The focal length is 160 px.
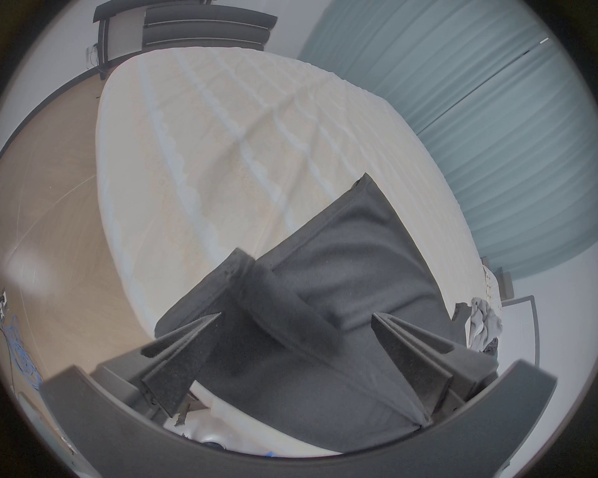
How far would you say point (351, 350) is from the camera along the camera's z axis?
0.133m

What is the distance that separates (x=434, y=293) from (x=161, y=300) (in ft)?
1.286

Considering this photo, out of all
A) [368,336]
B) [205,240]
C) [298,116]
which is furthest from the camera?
[298,116]

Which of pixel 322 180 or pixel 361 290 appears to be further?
pixel 322 180

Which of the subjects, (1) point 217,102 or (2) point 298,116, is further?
(2) point 298,116

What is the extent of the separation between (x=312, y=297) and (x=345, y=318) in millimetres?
41

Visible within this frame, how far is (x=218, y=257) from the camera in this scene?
11.9 centimetres

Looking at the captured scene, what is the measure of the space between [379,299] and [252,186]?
0.188 metres

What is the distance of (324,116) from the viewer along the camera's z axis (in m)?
0.271

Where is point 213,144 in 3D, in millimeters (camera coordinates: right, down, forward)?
(-90, -101, 146)

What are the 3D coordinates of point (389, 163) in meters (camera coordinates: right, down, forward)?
(0.218, -0.181, 0.332)

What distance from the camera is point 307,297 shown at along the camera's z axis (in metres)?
0.134

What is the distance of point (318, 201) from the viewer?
0.186 meters

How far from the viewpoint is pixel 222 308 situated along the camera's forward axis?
10.1 cm

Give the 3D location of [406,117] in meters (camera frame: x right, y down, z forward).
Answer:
(0.926, -1.033, 1.000)

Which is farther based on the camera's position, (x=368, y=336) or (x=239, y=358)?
(x=368, y=336)

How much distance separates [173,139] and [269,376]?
9.40 inches

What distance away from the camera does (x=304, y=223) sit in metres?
0.167

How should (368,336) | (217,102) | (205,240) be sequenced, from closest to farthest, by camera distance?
1. (205,240)
2. (368,336)
3. (217,102)

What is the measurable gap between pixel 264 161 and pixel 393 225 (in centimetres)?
20.5

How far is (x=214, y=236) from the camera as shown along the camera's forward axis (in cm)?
12.2

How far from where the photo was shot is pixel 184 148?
130mm

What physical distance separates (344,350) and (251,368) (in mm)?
85
